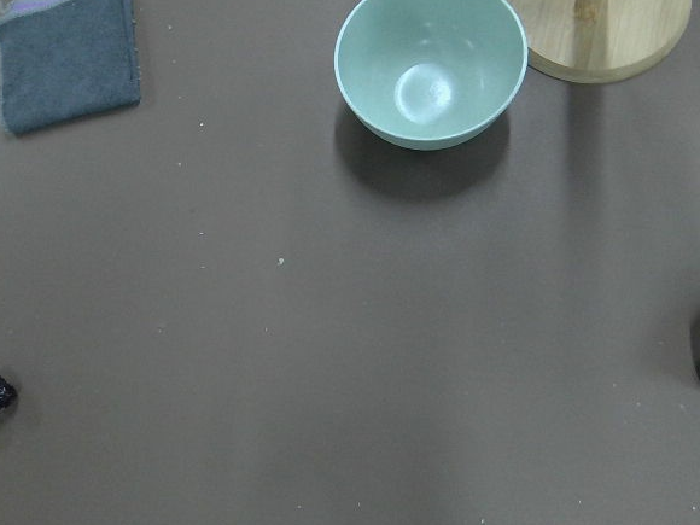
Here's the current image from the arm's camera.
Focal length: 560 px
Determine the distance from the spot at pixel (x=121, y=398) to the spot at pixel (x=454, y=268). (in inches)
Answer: 10.5 inches.
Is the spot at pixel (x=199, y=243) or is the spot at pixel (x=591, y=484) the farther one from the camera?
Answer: The spot at pixel (x=199, y=243).
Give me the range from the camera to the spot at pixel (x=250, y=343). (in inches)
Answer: 16.4 inches.
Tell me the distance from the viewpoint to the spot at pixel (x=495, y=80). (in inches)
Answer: 16.1 inches.
